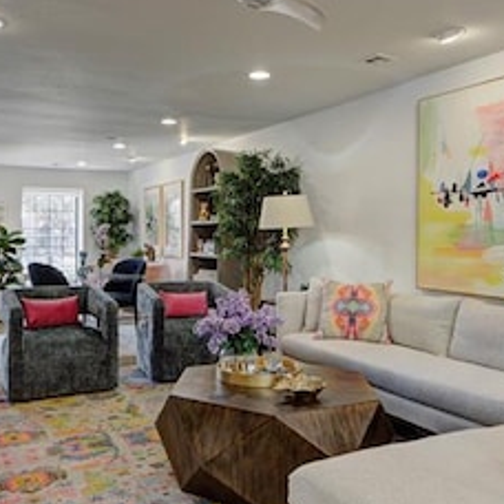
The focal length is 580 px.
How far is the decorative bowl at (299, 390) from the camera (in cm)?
272.9
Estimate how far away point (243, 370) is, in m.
2.887
